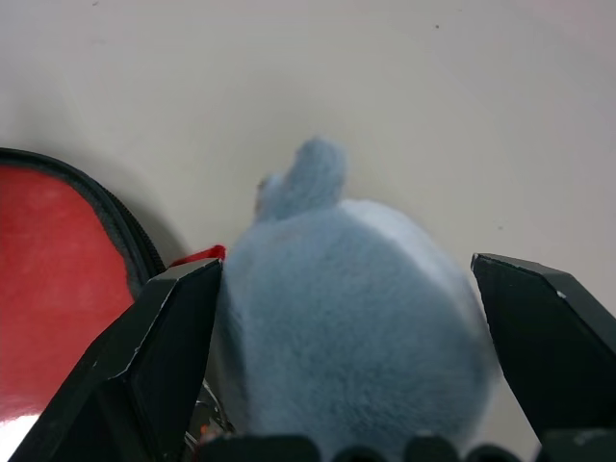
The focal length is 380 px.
Query: which of pixel (197,388) and pixel (36,223) does the camera see from farther away
Result: pixel (36,223)
Query: How far would I have to move to get from the small grey-blue plush charm near (351,308) to pixel (500,346) in a straight line (inches)?
Result: 1.4
Query: Quick sanity check: pixel (369,333) more than 1.8in out from the camera? Yes or no?
Result: yes
